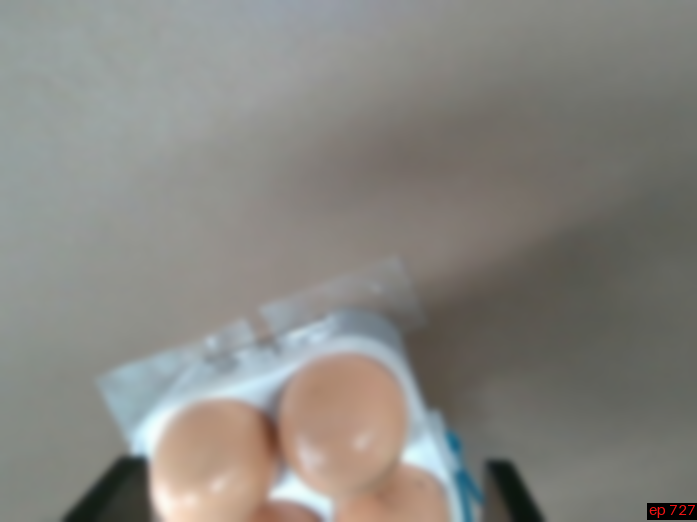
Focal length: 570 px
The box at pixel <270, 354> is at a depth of 20 centimetres.
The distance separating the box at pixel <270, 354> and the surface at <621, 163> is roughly 14 centimetres.
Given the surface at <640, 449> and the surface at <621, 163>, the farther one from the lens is the surface at <640, 449>.
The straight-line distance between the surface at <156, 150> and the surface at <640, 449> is 22 centimetres.
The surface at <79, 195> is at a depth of 21 centimetres.
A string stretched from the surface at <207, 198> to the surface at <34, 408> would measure 12 centimetres.
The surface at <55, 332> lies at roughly 22 centimetres from the camera.
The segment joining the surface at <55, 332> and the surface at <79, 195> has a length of 6 centimetres.
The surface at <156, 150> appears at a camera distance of 20 centimetres.
